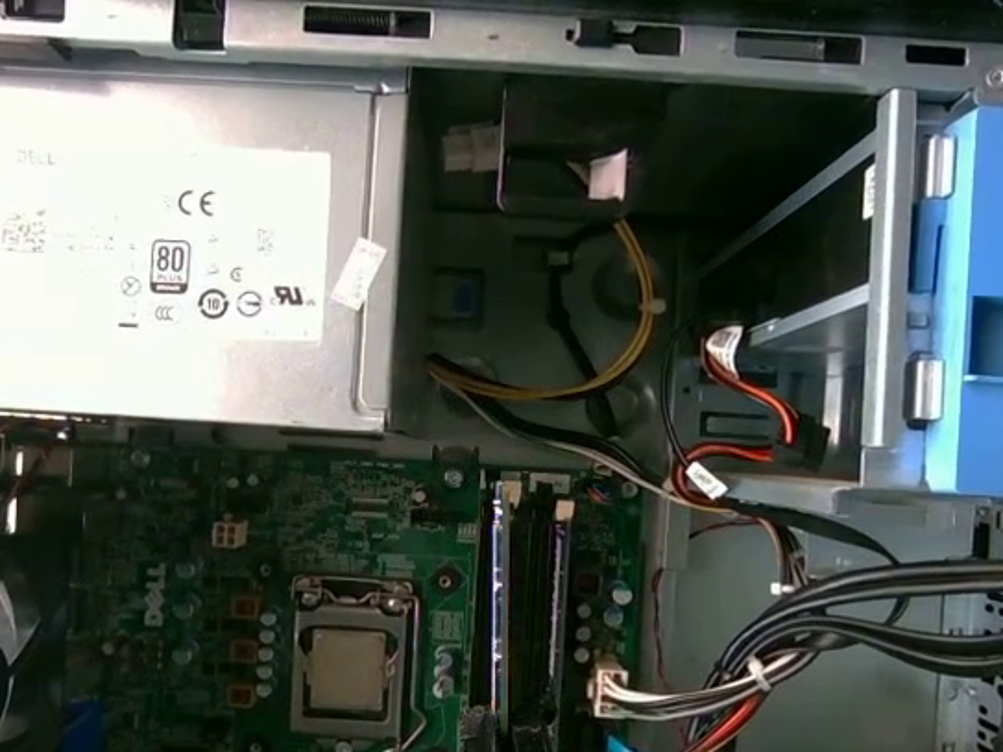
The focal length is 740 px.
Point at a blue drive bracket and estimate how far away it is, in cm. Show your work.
Location: (983, 239)
Edges: (981, 108), (981, 494)
Apparent size = 494 - 108 = 386 px
Physical size ~ 8.0 cm
Depth = focal length * physical size / apparent size = 740 * 8.0 / 386 = 15.3 cm
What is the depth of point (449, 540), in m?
0.305
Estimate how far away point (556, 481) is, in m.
0.303
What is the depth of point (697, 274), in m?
0.306
